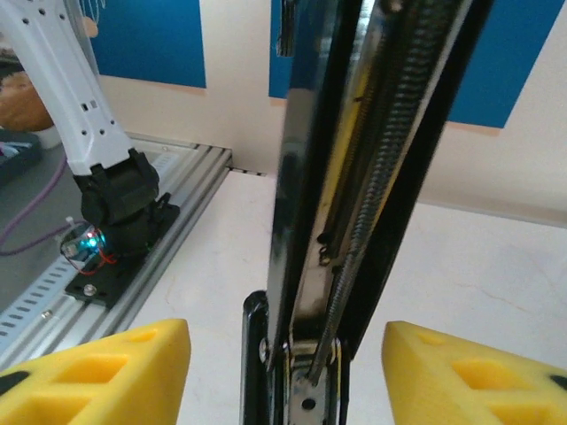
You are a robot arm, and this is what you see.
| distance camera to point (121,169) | 40.5 cm |
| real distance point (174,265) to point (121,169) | 15.3 cm |
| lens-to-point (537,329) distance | 43.3 cm |
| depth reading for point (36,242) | 50.3 cm |
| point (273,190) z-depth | 63.8 cm |
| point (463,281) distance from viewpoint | 49.0 cm |
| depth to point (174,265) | 48.7 cm |
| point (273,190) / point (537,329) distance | 43.6 cm |
